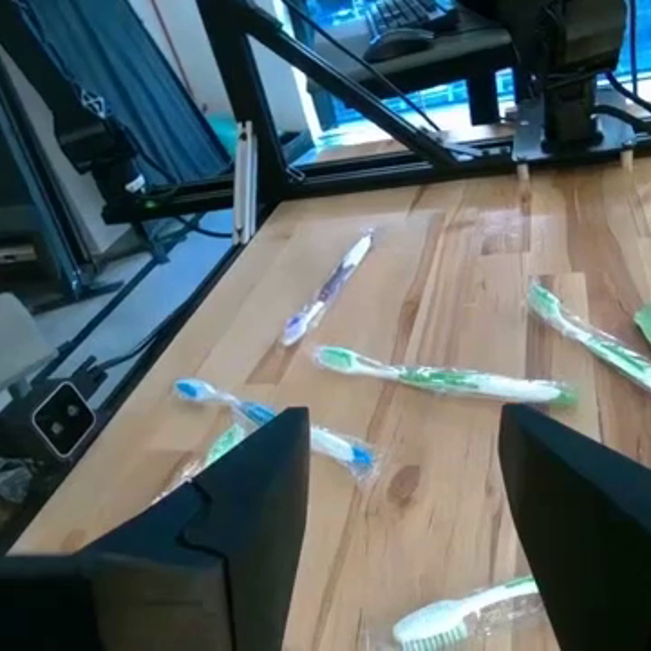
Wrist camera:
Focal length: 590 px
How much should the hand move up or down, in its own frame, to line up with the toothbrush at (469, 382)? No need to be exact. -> 0.12 meters down
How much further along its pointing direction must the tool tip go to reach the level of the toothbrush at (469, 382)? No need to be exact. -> 0.26 meters
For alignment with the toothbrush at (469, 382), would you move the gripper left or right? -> right
